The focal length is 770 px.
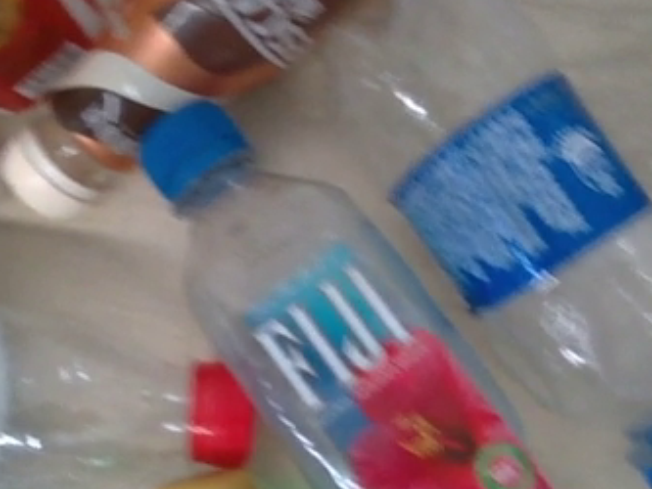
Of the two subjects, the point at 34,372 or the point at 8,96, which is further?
the point at 8,96

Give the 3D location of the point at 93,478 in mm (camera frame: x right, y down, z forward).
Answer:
(-76, 76, 243)

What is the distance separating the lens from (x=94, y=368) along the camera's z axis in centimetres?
22.5

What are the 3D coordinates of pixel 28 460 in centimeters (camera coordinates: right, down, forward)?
(-8.7, 6.3, 21.5)

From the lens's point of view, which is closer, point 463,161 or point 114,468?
point 463,161

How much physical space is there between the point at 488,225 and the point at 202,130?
0.276ft

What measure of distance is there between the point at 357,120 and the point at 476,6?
4.1 cm

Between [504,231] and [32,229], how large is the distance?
0.544ft

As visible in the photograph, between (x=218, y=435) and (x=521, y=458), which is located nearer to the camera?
(x=521, y=458)

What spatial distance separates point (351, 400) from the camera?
0.191 metres

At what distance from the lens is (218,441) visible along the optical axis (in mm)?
221

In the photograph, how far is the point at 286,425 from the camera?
0.195 meters

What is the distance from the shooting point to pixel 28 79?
24.5cm

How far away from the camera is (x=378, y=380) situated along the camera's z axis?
191 millimetres

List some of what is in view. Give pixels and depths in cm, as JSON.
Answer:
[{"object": "blue-capped Fiji bottle", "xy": [369, 411], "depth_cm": 18.9}]

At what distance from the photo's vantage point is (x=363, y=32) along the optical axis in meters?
0.205

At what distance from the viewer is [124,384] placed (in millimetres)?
227
